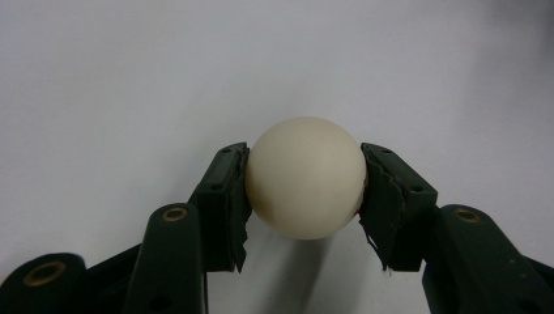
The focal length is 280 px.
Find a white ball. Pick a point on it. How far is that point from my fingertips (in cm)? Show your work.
Where the fingertips would meet: at (302, 173), depth ≈ 11.2 cm
White ball: at (305, 178), depth ≈ 8.0 cm
Ahead = object depth − fingertip depth = 8.0 − 11.2 = -3.2 cm
Right of the fingertips ≈ -0.2 cm
Down from the fingertips ≈ 0.0 cm
Straight-line distance = √(ahead² + right² + down²) = √((-3.2)² + (-0.2)² + 0.0²) = 3.2 cm
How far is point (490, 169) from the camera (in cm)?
13.9
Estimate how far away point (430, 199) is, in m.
0.071
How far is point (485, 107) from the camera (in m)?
0.154
